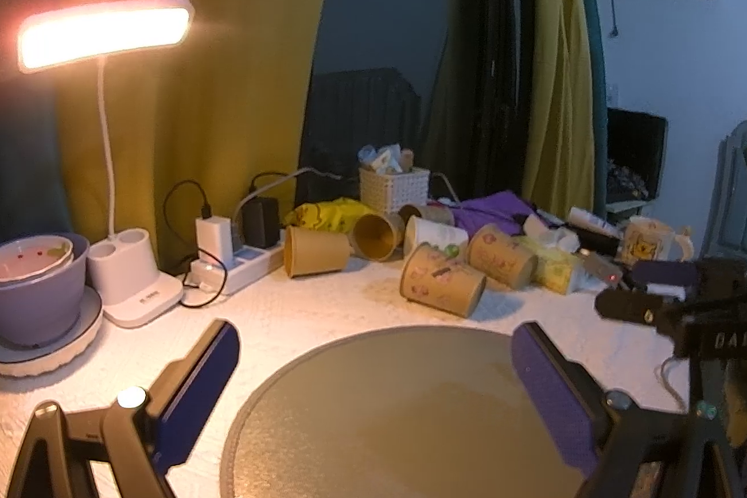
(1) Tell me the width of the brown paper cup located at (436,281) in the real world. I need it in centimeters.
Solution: 5.6 cm
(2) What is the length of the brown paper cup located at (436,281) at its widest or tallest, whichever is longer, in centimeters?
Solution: 8.9 cm
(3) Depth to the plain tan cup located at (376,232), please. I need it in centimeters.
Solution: 53.2 cm
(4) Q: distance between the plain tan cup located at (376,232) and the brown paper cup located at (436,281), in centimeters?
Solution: 18.3 cm
